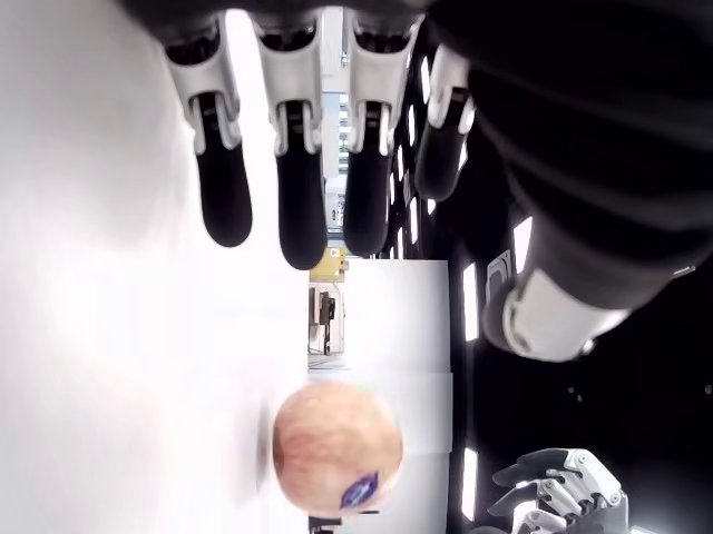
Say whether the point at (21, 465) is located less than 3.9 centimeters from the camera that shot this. No
